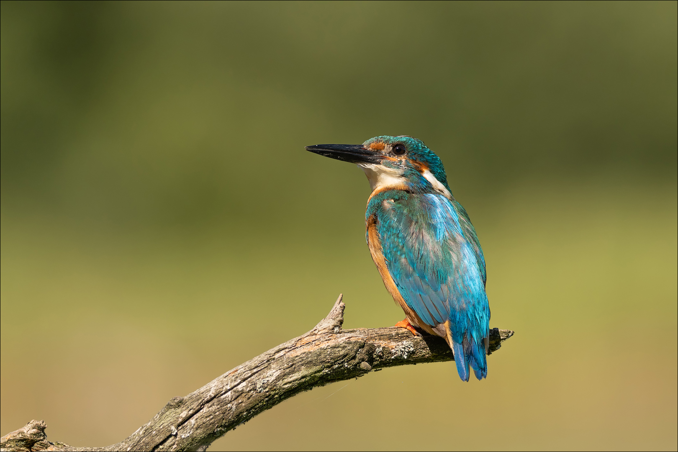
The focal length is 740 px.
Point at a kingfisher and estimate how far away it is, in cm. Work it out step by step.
Position in the image: (424, 245)
Opposite edges: (375, 137), (483, 377)
Size in pixels = √((483 - 375)² + (377 - 137)²) = 263 px
Real size ≈ 13.0 cm
Depth = focal length × real size / size in pixels = 740 × 13.0 / 263 = 36.6 cm
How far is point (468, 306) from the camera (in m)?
0.34
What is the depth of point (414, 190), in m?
0.39
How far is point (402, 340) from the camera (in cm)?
34.9
